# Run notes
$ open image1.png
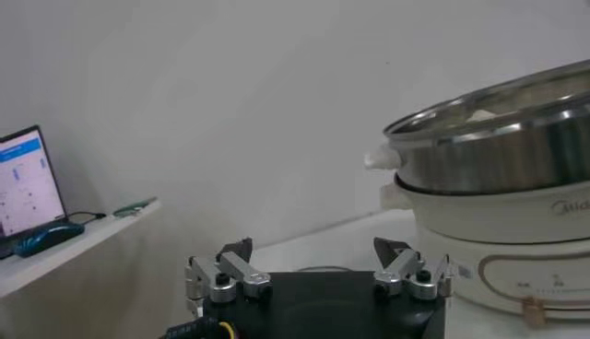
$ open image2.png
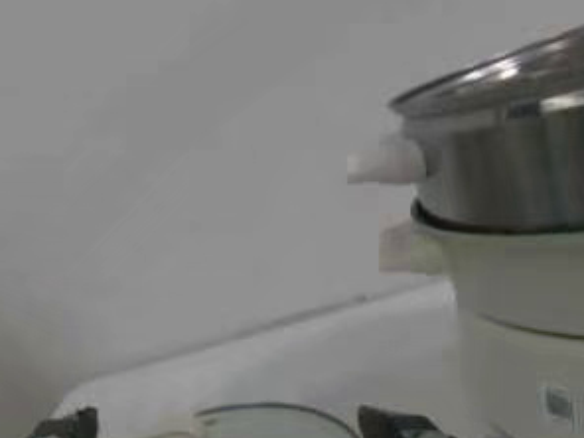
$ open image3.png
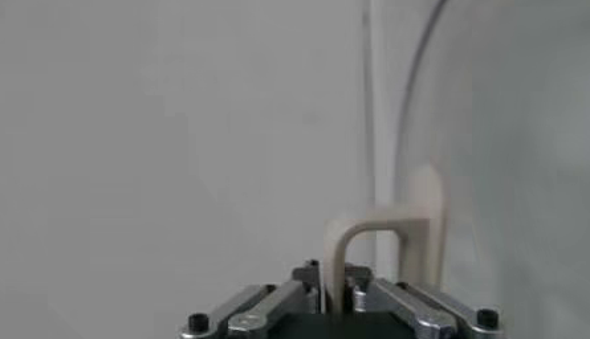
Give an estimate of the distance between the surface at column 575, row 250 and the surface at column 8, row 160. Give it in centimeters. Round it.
54 cm.
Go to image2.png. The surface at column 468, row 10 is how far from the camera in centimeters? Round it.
70 cm.
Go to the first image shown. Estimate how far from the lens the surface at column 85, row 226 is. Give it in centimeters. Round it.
62 cm.
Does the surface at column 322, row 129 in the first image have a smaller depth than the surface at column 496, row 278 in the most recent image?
No.
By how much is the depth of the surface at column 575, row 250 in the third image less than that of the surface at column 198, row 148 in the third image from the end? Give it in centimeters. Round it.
59 cm.
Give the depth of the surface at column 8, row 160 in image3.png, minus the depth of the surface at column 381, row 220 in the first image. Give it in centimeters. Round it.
-20 cm.
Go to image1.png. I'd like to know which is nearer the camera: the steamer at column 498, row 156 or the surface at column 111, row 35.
The steamer at column 498, row 156.
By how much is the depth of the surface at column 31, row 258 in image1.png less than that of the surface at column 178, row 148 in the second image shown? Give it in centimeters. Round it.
26 cm.
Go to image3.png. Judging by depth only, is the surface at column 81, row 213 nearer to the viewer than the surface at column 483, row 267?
No.
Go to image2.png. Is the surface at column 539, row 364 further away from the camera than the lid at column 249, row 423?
No.
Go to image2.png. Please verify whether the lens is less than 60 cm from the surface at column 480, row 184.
Yes.
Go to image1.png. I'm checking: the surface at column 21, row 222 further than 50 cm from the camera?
Yes.
